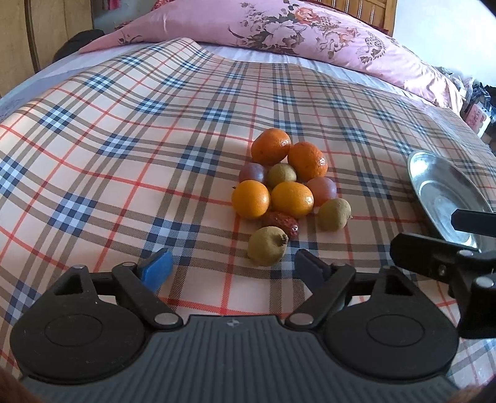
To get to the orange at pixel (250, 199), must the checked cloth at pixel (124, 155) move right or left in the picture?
right
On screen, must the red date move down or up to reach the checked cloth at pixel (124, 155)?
up
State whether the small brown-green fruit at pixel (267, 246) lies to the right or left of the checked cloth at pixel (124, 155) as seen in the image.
right
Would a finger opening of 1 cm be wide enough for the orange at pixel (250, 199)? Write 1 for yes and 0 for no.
0
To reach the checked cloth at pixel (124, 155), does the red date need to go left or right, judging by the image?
left
